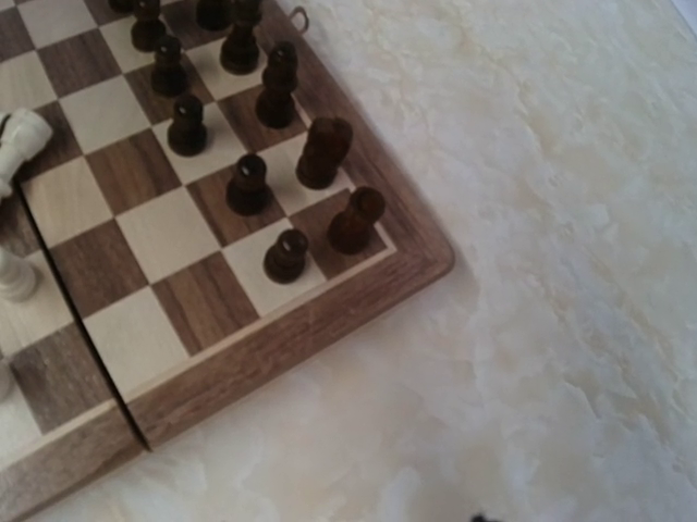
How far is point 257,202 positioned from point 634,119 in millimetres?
261

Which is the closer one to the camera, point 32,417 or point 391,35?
point 32,417

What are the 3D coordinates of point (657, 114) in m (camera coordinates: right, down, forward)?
(0.211, -0.099, 0.337)

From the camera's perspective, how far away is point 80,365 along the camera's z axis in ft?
0.594

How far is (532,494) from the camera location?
0.757 feet

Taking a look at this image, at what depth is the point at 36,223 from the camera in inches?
7.63

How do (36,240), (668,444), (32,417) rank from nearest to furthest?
(32,417), (36,240), (668,444)

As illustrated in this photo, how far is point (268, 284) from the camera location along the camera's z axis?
208mm

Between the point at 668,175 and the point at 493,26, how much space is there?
0.145m

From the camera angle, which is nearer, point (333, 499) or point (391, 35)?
point (333, 499)

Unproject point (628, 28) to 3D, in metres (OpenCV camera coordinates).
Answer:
(0.210, -0.171, 0.364)

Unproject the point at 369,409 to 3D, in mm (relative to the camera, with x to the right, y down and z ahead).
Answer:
(11, 62, 227)

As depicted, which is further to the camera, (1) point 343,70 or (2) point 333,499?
(1) point 343,70

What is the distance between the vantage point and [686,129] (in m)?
0.341

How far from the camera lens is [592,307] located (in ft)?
0.891

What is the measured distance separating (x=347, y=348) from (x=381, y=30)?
0.593 ft

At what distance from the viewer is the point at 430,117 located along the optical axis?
0.286 metres

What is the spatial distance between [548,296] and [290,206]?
0.137m

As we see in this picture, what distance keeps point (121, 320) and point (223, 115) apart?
0.314ft

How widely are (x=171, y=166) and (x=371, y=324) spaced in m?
0.107

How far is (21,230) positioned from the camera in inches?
7.52

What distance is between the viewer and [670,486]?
24.8 centimetres

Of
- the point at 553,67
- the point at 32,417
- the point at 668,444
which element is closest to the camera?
the point at 32,417
